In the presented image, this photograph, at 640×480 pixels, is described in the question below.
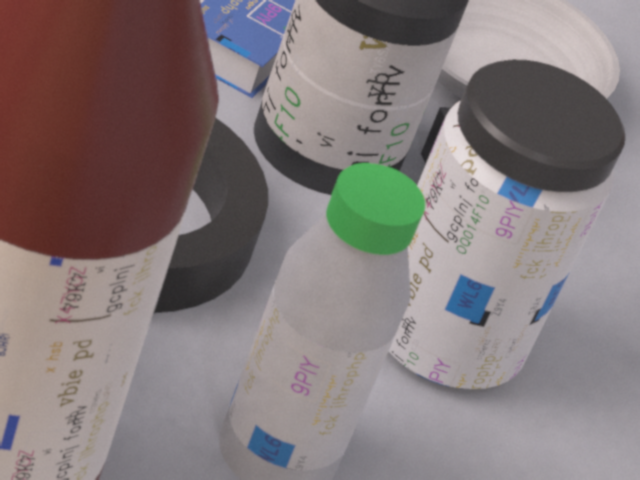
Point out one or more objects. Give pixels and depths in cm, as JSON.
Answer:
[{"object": "jar", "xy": [503, 219], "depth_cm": 72.0}]

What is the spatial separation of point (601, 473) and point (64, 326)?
27.7cm

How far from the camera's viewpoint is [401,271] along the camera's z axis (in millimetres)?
662

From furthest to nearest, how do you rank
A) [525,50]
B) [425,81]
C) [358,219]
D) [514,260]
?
[525,50], [425,81], [514,260], [358,219]

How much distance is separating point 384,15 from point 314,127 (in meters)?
0.064

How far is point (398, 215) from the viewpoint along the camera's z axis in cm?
64.6

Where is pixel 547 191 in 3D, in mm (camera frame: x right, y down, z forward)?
(81, -17, 716)

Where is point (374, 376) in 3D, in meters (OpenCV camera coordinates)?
(0.019, 0.047, 0.689)

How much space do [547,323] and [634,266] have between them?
6.6cm

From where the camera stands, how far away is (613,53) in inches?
37.27

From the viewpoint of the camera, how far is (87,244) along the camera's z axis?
1.804ft

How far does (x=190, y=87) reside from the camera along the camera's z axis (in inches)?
21.25

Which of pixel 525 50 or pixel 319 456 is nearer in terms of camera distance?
pixel 319 456

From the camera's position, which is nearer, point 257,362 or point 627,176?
point 257,362

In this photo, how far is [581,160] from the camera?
2.327ft

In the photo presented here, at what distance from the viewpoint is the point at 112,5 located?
1.694 ft

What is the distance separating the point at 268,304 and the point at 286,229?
142 millimetres

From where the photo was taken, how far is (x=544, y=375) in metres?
0.803
